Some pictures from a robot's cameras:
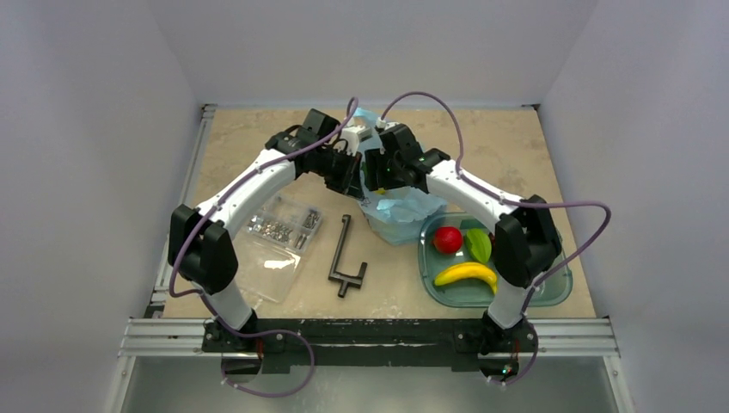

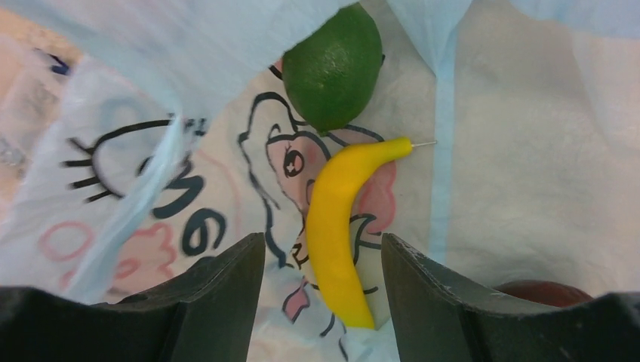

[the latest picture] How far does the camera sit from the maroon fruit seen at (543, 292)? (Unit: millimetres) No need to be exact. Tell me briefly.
Roughly 219 millimetres.
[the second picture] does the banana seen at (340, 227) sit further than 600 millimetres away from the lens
no
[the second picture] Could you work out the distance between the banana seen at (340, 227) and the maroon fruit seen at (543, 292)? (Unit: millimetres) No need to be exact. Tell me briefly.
approx 145 millimetres
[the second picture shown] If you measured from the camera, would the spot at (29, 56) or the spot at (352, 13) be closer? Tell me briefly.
Closer: the spot at (352, 13)
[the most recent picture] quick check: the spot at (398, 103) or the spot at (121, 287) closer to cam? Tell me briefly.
Looks like the spot at (121, 287).
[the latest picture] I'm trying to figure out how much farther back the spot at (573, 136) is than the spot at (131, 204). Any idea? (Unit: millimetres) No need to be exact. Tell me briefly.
by 113 millimetres
